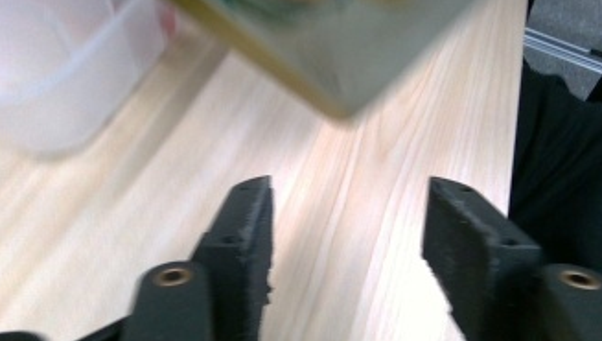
**Is pixel (232, 281) nearer to the camera than pixel (593, 135), or the other way round?**
pixel (232, 281)

**Ranking pixel (15, 139) and pixel (588, 166) by distance from the camera, which comes out farther?**
pixel (588, 166)

**how far away is pixel (161, 164) from the camera in this shot
Report lengths in meters. Just the number.**
0.194

**From this vantage point, how far off is pixel (304, 131) (meters)? Just the number.**
0.211

